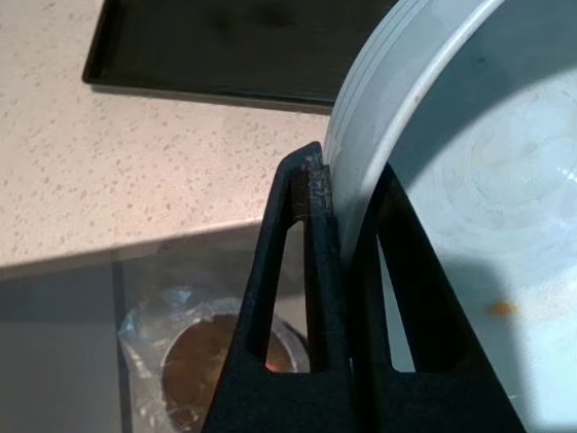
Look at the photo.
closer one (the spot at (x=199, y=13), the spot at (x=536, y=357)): the spot at (x=536, y=357)
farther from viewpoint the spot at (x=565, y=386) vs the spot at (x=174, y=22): the spot at (x=174, y=22)
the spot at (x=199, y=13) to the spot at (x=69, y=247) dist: 0.18 m
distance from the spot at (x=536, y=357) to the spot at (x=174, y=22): 0.35 m
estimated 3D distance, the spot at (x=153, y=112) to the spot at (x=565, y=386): 0.33 m
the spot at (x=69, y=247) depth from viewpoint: 0.42 m
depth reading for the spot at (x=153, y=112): 0.44 m
